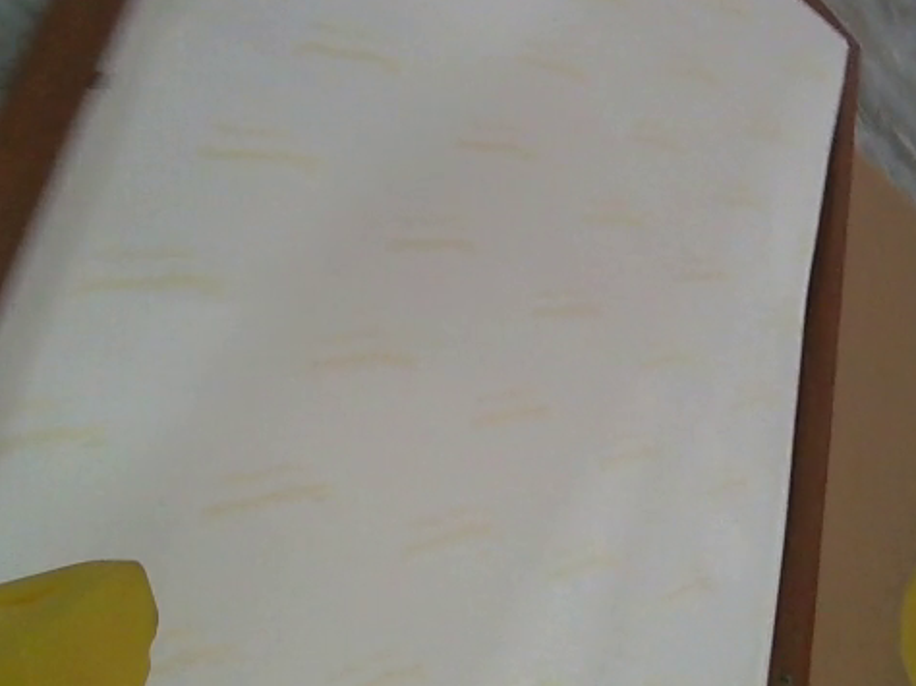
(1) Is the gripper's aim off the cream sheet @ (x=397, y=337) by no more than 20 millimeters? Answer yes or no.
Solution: No
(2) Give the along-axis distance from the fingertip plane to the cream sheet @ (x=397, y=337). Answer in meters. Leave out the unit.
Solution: 0.133
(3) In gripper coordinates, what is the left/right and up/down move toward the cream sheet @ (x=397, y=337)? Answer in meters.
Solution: 0.038 to the left, 0.031 down
